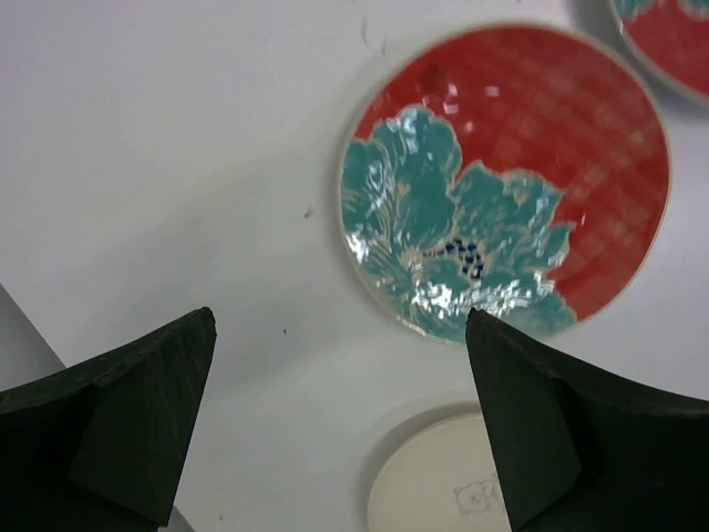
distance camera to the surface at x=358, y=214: 30 cm.
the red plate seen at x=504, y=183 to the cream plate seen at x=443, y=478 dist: 26 cm.
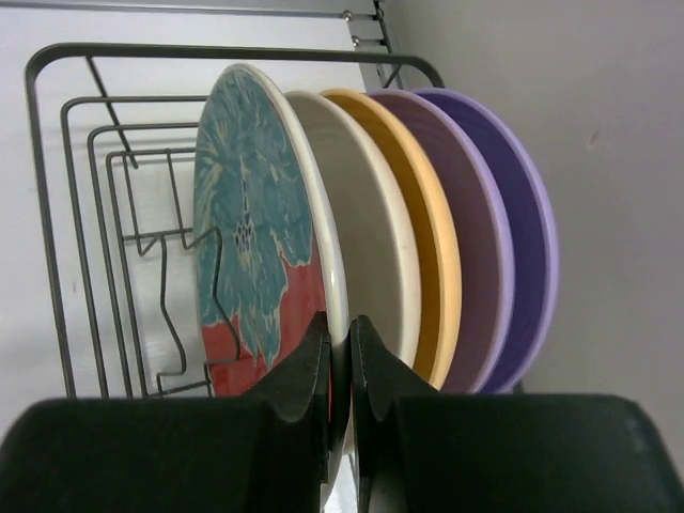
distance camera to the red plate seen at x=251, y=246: 20 cm.
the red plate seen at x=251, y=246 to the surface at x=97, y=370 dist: 15 cm.
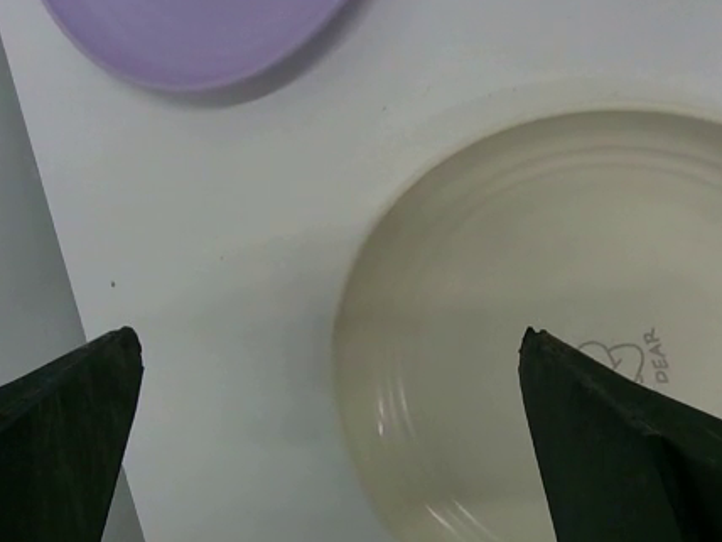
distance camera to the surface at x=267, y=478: 32 cm.
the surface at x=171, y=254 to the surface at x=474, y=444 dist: 17 cm.
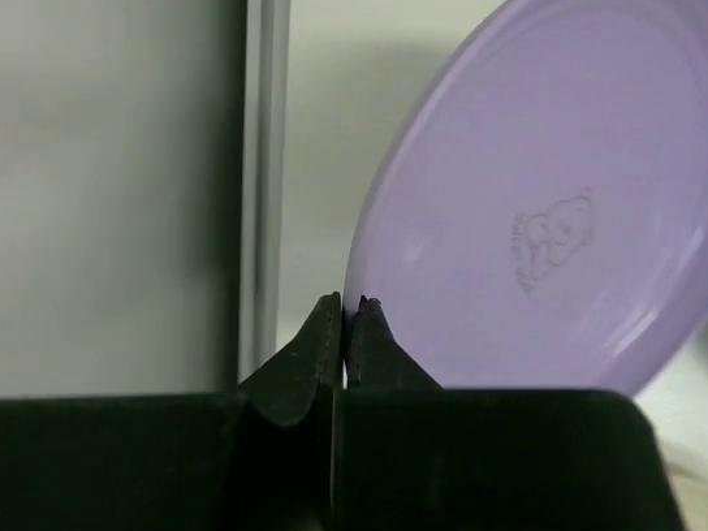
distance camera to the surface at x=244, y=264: 37 cm.
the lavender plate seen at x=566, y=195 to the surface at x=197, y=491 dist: 16 cm.
